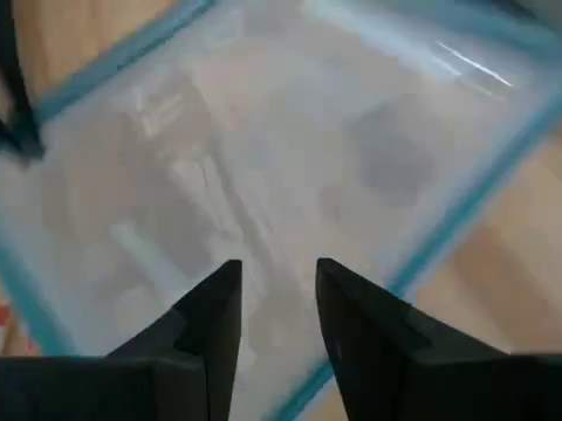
(1) Of the surface at column 201, row 180 and the surface at column 507, row 248, which sits deeper in the scene?
(A) the surface at column 201, row 180
(B) the surface at column 507, row 248
Solution: (A) the surface at column 201, row 180
(2) What's the camera-distance offset of the surface at column 104, row 80 beyond the surface at column 264, row 226?
(A) 79 mm
(B) 227 mm
(C) 384 mm
(D) 134 mm
Solution: (A) 79 mm
(3) Measure the straight-line distance from the surface at column 201, row 180 to the surface at column 295, row 212.
(A) 24 mm
(B) 41 mm
(C) 69 mm
(D) 116 mm
Solution: (C) 69 mm
(4) Please estimate how far the surface at column 548, row 63 lies from the surface at column 104, row 80.
(A) 242 mm
(B) 346 mm
Solution: (B) 346 mm
(5) The surface at column 548, row 63 is how far from the camera?
(A) 158 mm
(B) 86 mm
(C) 291 mm
Solution: (C) 291 mm
(6) Can you estimate how far the surface at column 264, row 226 is from the surface at column 507, row 248?
(A) 137 mm
(B) 77 mm
Solution: (A) 137 mm
(7) So is the surface at column 295, row 212 further from the camera than 500 mm, would you say?
(A) No
(B) Yes
Solution: (A) No
